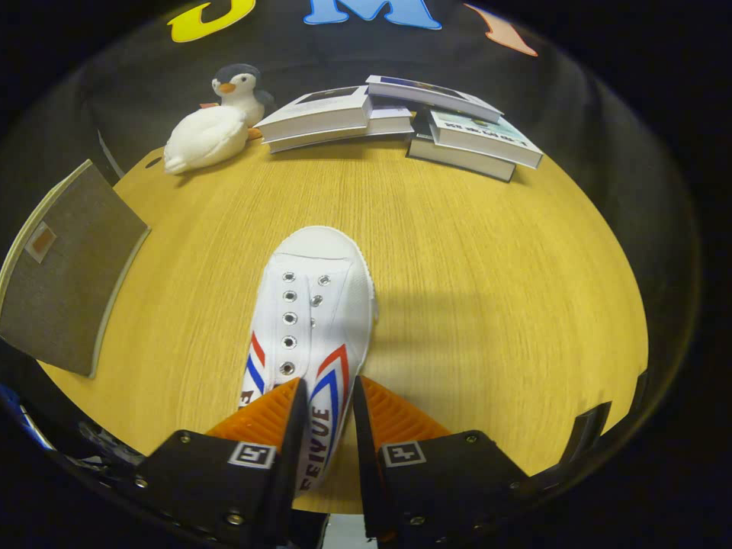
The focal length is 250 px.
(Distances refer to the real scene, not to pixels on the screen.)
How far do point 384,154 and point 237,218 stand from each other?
0.23 meters

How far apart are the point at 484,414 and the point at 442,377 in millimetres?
55

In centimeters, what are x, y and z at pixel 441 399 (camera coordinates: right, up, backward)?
(6.2, -10.8, -16.4)

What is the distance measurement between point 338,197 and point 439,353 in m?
0.22

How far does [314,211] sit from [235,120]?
277 millimetres

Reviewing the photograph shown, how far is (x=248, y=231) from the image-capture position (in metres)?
0.26

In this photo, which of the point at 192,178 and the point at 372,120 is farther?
the point at 192,178

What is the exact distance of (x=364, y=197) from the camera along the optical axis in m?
0.28

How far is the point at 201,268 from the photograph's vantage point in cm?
23.5

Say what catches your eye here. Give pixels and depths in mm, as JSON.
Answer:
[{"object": "wooden tabletop", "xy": [485, 290], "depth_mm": 212}]

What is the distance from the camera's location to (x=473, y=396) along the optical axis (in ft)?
0.54

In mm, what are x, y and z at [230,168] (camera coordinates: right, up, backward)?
(-223, 214, -347)

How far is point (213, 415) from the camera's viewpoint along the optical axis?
15.0 cm

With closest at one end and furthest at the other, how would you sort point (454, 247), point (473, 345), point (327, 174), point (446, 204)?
point (473, 345) < point (454, 247) < point (446, 204) < point (327, 174)

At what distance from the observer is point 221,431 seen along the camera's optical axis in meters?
0.07

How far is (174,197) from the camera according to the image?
32.3 cm

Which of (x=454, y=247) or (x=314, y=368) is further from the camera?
(x=454, y=247)

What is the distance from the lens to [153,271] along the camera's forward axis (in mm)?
236
